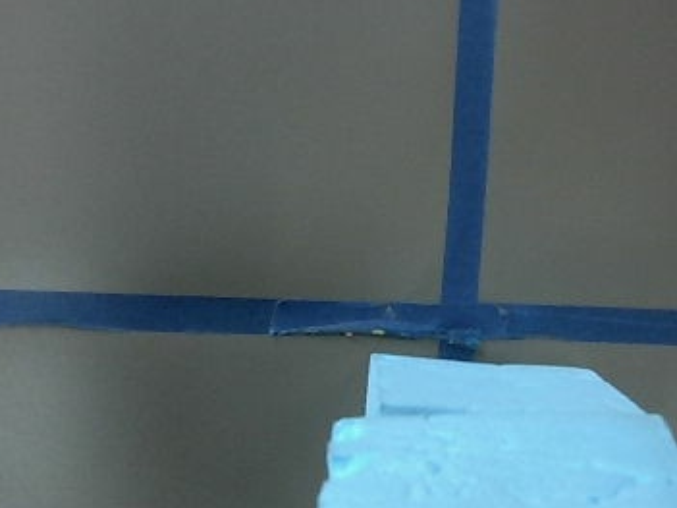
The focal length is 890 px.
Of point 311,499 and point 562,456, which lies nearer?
point 562,456

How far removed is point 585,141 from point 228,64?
3.85 inches

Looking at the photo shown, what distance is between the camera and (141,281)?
0.246 m

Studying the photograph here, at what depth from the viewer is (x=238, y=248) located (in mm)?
245

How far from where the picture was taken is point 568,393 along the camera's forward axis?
221mm

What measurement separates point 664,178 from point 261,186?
0.361 ft

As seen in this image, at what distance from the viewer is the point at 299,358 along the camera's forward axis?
0.246m

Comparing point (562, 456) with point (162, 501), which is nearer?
point (562, 456)

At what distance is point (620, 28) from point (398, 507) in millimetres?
164

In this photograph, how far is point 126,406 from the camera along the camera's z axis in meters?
0.248

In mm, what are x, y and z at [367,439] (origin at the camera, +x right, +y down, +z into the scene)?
(5, 29, 142)

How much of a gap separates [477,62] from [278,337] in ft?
0.300

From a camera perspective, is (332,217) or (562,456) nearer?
(562,456)

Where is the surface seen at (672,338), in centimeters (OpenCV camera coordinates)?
(9.3, 2.4, 24.1)

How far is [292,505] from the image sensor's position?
0.248 meters

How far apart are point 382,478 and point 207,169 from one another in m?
0.133

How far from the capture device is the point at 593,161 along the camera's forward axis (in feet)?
0.786

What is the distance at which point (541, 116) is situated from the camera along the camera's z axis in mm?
239

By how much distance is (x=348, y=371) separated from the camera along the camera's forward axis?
0.245 meters

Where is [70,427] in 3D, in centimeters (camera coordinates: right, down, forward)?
(-7.2, 4.7, 24.9)

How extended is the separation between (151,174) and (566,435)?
144 mm
